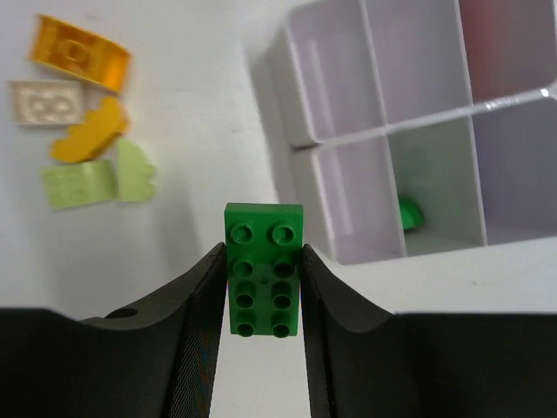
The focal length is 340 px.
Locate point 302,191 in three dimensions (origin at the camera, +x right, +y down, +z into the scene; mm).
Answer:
(21, -20, 302)

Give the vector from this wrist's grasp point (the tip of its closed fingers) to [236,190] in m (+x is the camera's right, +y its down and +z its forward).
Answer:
(-0.032, -0.038, 0.158)

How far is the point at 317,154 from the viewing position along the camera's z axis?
0.246m

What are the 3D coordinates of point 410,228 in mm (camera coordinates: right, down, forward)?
(116, 13, 300)

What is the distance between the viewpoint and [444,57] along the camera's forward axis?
9.08 inches

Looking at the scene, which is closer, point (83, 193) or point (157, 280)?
point (83, 193)

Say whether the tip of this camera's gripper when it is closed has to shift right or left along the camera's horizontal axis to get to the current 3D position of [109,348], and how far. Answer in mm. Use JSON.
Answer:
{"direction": "left", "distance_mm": 18}

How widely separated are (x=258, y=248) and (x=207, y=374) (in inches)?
1.98

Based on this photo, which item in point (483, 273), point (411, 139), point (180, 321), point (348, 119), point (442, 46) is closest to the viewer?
point (180, 321)

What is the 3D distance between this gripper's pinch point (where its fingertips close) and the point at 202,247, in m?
0.170

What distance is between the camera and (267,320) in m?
0.151

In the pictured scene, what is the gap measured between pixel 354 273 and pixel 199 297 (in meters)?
0.272

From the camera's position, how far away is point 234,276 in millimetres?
142

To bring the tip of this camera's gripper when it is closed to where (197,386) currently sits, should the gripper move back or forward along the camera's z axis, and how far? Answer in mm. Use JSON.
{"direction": "back", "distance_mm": 57}

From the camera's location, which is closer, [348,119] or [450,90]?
[450,90]

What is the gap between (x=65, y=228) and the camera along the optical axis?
0.919 ft

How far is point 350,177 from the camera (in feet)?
1.000

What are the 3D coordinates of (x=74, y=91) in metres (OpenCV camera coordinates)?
(-0.158, -0.095, 0.261)

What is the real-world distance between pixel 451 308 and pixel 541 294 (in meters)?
0.125

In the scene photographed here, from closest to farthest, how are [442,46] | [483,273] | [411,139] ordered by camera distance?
[442,46]
[411,139]
[483,273]

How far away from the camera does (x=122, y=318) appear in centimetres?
7.0

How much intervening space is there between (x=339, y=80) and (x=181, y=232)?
199 mm

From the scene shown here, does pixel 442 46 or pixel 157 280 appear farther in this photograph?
pixel 157 280

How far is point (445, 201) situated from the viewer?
26.6 centimetres

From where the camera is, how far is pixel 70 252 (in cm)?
28.3

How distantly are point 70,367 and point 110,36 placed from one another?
0.299 metres

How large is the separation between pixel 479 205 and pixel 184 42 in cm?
26.2
